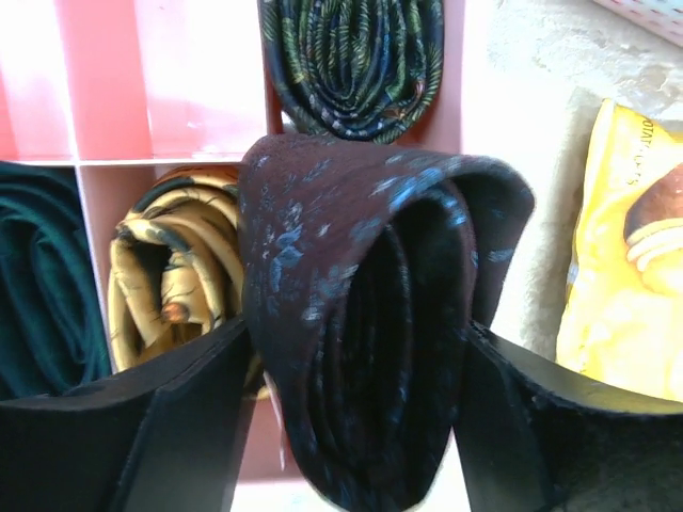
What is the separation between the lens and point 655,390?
226 millimetres

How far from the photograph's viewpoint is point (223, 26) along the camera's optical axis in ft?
0.599

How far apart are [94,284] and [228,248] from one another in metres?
0.070

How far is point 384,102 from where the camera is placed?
150 millimetres

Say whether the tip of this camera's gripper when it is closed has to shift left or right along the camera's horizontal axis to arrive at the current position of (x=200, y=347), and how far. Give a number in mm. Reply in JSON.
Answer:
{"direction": "left", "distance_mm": 38}

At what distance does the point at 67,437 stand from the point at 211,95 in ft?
0.557

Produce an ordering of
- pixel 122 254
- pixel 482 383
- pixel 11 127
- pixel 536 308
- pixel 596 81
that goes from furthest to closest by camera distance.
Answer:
pixel 536 308 → pixel 596 81 → pixel 11 127 → pixel 122 254 → pixel 482 383

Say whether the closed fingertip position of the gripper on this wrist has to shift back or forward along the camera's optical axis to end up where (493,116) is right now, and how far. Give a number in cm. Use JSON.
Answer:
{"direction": "forward", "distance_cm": 5.4}

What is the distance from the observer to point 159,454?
3.22 inches

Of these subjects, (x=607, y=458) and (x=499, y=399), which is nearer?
(x=607, y=458)

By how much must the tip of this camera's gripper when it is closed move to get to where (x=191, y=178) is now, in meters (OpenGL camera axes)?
(-0.057, 0.049, -0.004)

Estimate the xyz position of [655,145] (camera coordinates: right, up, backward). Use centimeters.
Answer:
(13.7, 5.3, -18.6)

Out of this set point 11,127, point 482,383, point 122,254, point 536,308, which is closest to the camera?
point 482,383

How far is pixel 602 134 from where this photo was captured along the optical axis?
0.190 m

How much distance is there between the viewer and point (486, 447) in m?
0.107

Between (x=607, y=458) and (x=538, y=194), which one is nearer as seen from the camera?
(x=607, y=458)

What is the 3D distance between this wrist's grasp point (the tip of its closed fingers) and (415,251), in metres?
0.051

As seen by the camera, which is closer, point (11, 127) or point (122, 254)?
point (122, 254)

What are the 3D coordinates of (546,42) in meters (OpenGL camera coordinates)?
(0.093, 0.104, -0.196)

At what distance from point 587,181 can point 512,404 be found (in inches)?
5.86

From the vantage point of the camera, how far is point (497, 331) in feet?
0.775

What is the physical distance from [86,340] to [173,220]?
78 millimetres

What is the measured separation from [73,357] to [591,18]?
277 millimetres

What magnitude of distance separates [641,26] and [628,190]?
78mm

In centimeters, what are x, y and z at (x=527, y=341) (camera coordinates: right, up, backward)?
(10.2, -4.5, -23.9)

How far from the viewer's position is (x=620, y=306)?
0.718 ft

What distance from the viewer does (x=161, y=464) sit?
0.083 m
